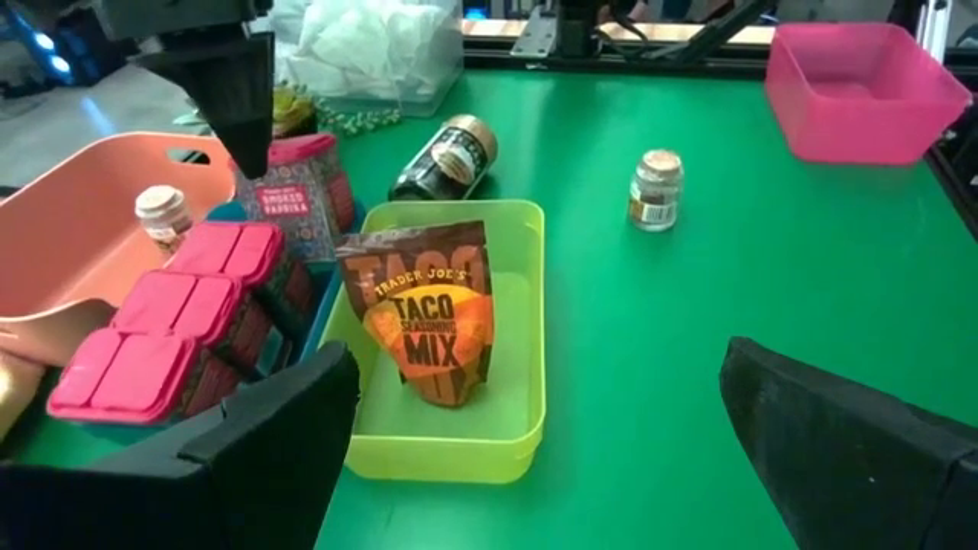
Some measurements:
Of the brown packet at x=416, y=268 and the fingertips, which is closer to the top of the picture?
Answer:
the brown packet at x=416, y=268
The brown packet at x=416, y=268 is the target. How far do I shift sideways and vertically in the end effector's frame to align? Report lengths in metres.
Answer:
0.051 metres left, then 0.027 metres down
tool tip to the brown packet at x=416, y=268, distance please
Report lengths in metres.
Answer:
0.160 metres
